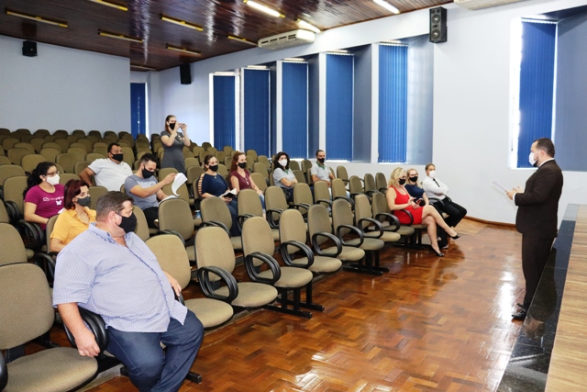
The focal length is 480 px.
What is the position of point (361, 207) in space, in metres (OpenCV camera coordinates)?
(0.78, 0.14, 5.50)

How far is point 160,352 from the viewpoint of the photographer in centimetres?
238

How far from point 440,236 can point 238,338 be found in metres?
3.98

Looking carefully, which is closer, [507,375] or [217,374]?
[507,375]

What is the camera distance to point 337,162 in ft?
35.8

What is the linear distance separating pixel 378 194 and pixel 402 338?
275 cm

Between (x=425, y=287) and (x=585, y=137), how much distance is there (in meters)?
4.80

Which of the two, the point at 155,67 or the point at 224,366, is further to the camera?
the point at 155,67

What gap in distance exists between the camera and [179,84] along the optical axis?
14.9 meters

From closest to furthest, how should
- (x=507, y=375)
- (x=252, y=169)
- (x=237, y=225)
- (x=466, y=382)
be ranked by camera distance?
(x=507, y=375)
(x=466, y=382)
(x=237, y=225)
(x=252, y=169)

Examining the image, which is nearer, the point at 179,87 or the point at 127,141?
the point at 127,141

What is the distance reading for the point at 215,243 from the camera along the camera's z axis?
11.4ft

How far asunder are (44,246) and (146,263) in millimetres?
2216

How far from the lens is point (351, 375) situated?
2934mm

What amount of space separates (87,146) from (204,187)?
473 cm

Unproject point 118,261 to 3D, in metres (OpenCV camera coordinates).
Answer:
(-0.87, 0.33, 2.41)

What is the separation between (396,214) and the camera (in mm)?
6156

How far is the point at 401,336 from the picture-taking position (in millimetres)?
3535

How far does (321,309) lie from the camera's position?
4062 mm

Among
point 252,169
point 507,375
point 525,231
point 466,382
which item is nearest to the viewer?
point 507,375

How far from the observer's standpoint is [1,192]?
5.18 m

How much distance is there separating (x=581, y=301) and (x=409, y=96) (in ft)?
26.1

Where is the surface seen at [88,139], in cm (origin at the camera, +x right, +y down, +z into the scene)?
(-433, -120, 1021)
